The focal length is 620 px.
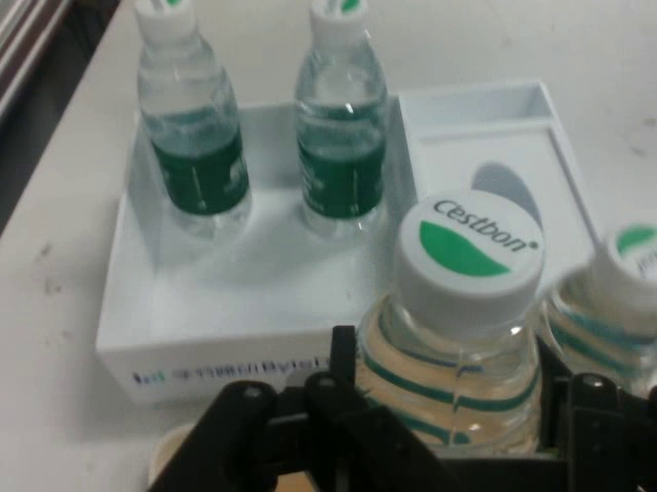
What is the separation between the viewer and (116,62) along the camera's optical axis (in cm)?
62.0

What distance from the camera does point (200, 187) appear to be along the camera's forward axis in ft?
1.39

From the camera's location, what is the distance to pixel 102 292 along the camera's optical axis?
458mm

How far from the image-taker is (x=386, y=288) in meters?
0.45

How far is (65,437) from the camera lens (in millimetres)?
393

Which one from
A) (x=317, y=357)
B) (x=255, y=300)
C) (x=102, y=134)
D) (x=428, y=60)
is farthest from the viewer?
(x=428, y=60)

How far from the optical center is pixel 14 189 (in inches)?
34.23

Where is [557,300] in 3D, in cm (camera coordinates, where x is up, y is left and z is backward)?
(-2.4, -9.7, -26.6)

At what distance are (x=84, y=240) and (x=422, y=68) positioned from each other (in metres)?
0.34

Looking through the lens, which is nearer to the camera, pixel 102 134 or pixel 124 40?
pixel 102 134

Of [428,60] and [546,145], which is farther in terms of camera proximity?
[428,60]

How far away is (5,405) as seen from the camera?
407 mm

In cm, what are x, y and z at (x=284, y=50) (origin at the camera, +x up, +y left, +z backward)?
(19.4, 4.4, -62.0)

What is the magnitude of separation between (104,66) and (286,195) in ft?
0.85

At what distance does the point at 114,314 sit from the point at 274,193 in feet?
0.60

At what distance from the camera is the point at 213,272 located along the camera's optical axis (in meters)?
0.46

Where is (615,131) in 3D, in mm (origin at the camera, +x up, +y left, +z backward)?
(97, -243, -533)

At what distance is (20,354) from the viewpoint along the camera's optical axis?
1.409ft

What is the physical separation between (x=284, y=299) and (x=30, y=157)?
629 mm

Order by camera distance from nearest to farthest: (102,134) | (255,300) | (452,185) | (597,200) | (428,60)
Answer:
(452,185) → (255,300) → (597,200) → (102,134) → (428,60)

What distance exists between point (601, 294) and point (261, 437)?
168 mm

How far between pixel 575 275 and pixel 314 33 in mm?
190

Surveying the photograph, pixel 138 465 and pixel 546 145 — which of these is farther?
pixel 546 145
